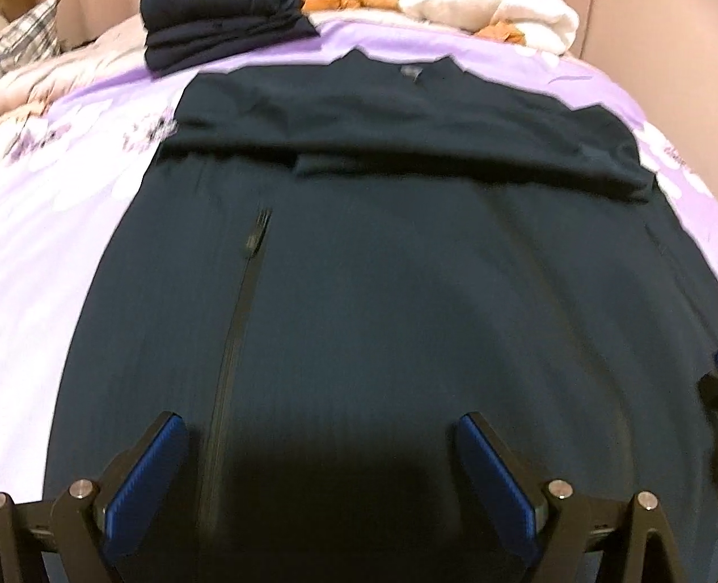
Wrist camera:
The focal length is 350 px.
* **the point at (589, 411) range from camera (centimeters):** 12
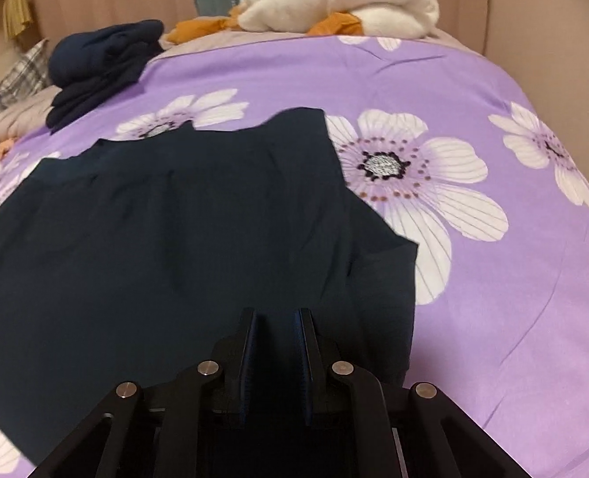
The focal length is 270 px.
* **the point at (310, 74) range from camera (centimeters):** 40
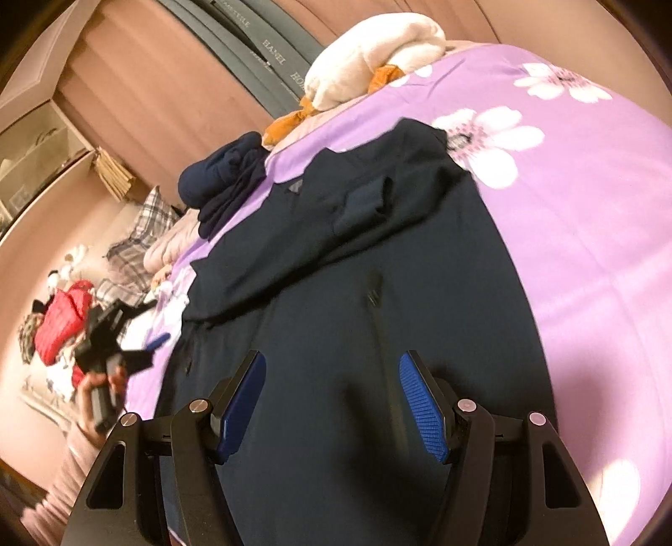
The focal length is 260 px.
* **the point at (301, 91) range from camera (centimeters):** 106
